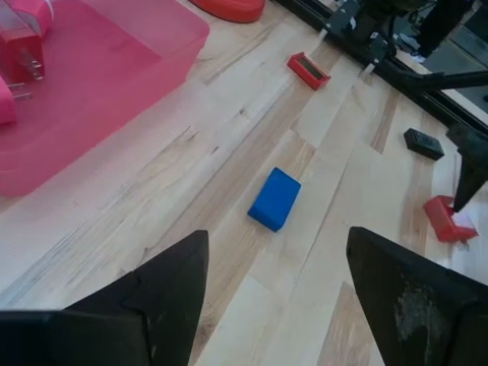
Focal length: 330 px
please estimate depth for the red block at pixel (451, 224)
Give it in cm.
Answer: 42 centimeters
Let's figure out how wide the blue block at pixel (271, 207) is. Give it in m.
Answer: 0.04 meters
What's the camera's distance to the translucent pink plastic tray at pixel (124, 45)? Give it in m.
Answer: 0.38 meters
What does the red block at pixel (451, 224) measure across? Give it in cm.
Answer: 4 centimeters
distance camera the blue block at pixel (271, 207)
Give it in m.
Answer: 0.32 meters
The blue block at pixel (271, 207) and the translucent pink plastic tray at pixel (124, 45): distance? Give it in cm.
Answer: 26 centimeters
